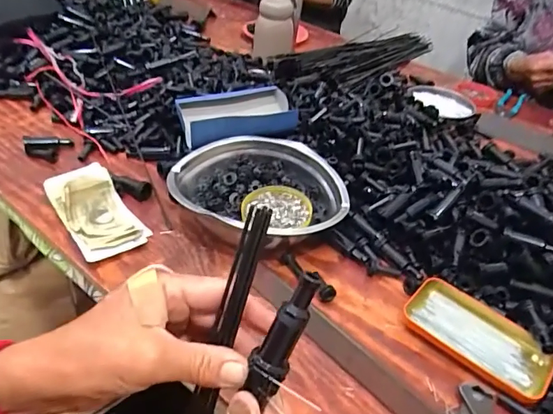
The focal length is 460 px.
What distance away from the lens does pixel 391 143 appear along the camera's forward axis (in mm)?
670

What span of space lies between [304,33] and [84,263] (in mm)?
937

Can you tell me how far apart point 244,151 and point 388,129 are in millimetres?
226

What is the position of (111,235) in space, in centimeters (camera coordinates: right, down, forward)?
(-19.2, 3.3, 53.6)

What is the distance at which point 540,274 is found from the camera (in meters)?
0.521

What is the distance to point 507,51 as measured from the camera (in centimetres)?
124.7

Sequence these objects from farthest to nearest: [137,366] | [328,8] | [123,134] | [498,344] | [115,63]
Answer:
[328,8] > [115,63] > [123,134] > [498,344] > [137,366]

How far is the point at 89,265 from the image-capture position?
516 millimetres

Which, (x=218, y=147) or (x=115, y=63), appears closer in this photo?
(x=218, y=147)

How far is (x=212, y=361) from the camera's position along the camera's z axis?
0.893 feet

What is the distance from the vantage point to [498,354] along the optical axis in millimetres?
477

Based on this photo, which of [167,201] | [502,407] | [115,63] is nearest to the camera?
[502,407]

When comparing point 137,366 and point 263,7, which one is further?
point 263,7

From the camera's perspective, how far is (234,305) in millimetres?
288

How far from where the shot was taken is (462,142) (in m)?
0.812

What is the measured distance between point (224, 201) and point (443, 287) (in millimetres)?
287

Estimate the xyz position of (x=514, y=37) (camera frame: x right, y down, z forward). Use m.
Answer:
(0.661, -0.473, 1.285)

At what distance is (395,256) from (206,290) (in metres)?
0.328

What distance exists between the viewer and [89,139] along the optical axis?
2.298ft

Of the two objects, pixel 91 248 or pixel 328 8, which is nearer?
pixel 91 248

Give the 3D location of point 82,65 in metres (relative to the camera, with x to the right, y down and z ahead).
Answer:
(-0.348, -0.253, 0.828)

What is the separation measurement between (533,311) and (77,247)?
0.508 m

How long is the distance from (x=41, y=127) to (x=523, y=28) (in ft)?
4.062
